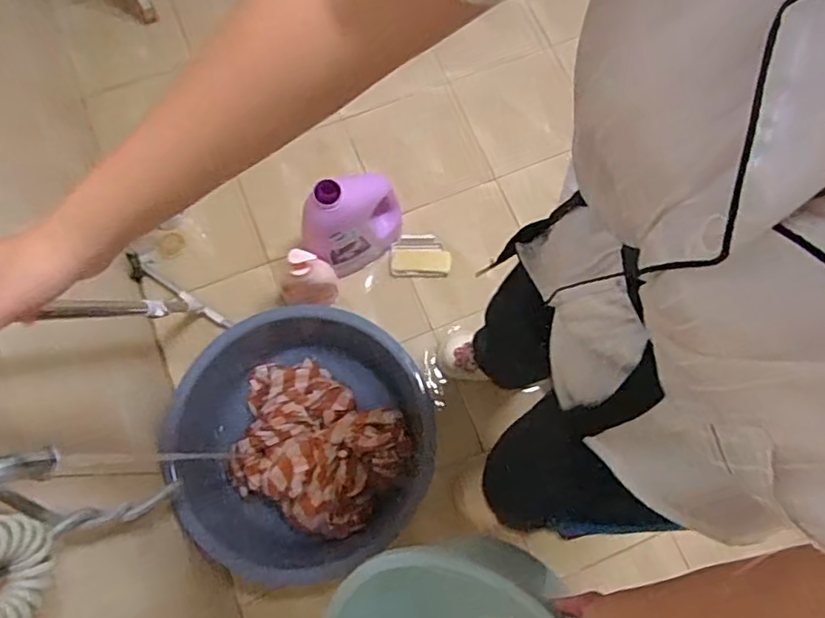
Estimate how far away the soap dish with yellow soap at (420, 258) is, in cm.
135.5
